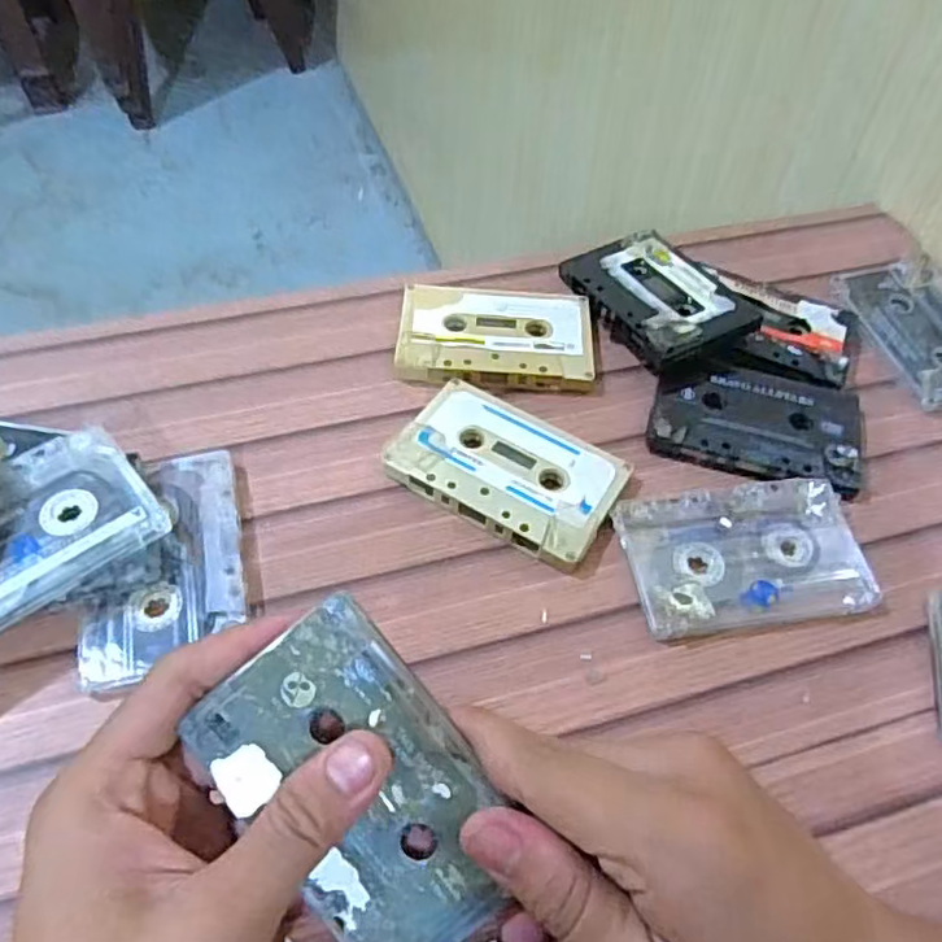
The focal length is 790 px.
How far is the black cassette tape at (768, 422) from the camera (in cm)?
38.6
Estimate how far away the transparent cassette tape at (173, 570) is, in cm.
32.5
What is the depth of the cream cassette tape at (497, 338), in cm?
41.3
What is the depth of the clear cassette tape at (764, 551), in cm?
34.2
